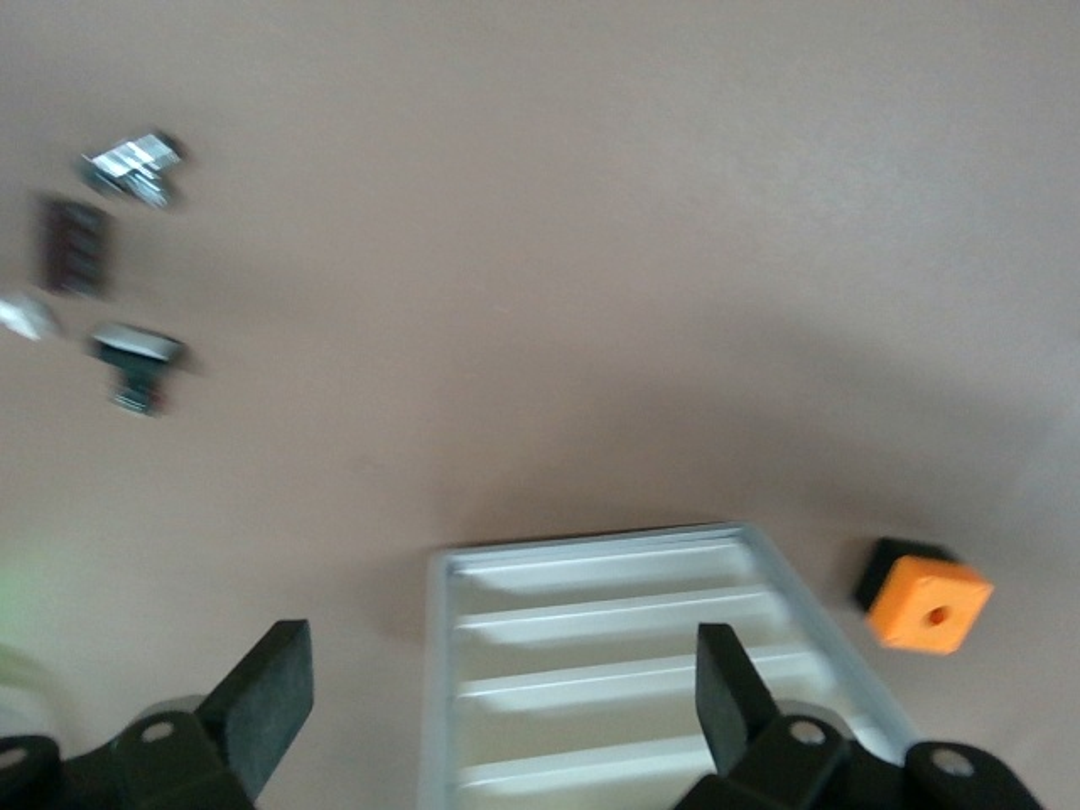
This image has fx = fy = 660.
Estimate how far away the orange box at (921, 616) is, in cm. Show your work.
Physical size: about 9.1 cm
Endpoints: (905, 649), (950, 562)
Size in pixels = sqrt((950 - 905)^2 + (649 - 562)^2) = 98 px
Depth = focal length * physical size / size in pixels = 660 * 9.1 / 98 = 61.3 cm
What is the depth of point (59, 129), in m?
0.426
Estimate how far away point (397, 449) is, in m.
0.539
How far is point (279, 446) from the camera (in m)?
0.528
